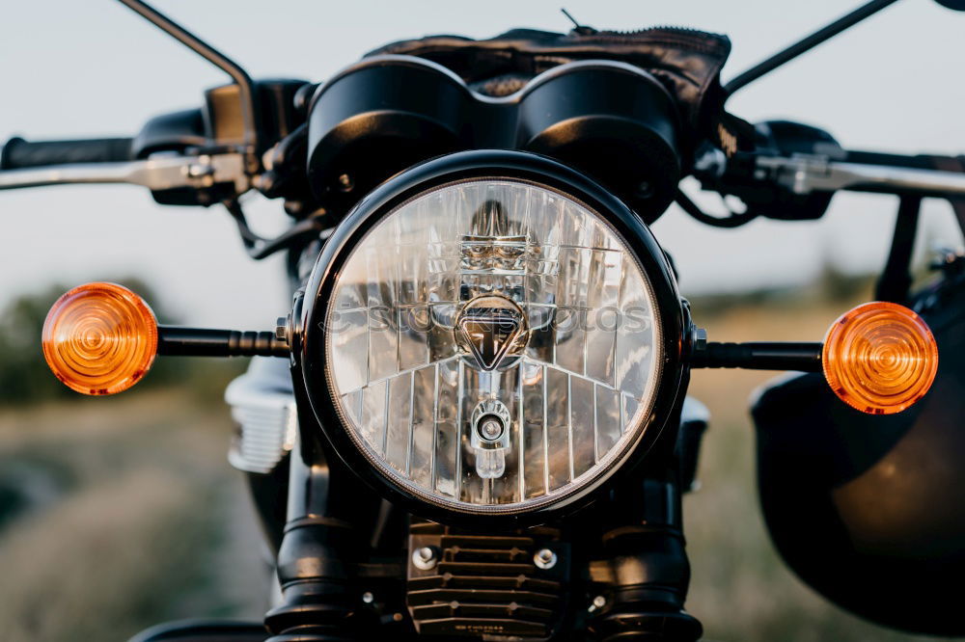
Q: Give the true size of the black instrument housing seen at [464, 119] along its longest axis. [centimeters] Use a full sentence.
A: At its longest, the black instrument housing seen at [464, 119] measures roughly 21.4 cm.
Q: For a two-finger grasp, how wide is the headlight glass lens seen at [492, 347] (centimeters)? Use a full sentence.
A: Edge to edge, the headlight glass lens seen at [492, 347] spans 17.8 cm.
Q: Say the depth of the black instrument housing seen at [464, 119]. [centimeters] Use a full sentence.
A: The camera sees the black instrument housing seen at [464, 119] at a depth of 83.8 cm.
